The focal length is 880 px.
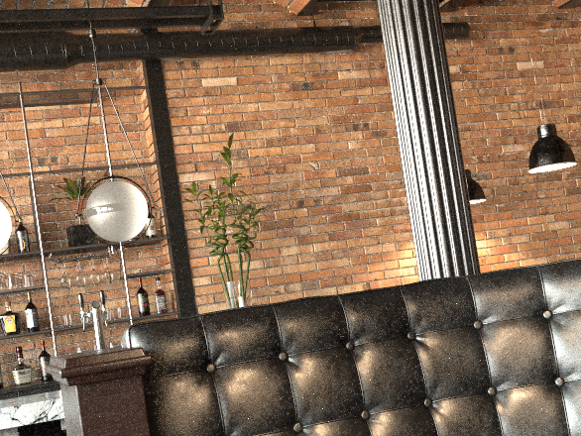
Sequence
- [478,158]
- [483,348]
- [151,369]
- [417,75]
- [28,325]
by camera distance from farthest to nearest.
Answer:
[478,158], [28,325], [417,75], [483,348], [151,369]

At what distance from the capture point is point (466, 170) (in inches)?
272

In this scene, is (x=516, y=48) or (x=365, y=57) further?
(x=516, y=48)

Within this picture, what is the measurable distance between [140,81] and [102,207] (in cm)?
251

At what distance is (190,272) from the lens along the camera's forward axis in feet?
21.6

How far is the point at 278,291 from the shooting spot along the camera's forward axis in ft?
22.3

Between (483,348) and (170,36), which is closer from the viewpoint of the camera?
(483,348)

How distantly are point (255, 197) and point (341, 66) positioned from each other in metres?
1.48

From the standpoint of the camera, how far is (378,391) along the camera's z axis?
7.03 ft

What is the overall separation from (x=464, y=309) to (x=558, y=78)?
20.3 feet

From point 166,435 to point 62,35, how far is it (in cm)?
483

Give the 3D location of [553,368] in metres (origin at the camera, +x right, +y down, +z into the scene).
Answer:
(0.67, 0.38, 2.21)

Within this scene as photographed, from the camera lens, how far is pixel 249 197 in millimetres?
6839

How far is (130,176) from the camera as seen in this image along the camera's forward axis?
697 centimetres

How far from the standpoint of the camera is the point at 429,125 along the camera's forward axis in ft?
9.32

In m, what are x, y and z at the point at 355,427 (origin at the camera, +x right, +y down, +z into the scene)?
(0.16, 0.51, 2.10)

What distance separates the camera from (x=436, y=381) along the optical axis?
219 cm

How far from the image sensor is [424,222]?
284cm

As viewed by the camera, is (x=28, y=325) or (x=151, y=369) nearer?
(x=151, y=369)

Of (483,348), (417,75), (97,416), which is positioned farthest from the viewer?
(417,75)

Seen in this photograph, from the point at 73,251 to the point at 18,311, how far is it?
0.61 m

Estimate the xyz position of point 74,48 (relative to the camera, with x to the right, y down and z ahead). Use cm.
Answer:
(-152, -119, 628)

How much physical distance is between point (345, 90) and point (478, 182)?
1404 millimetres
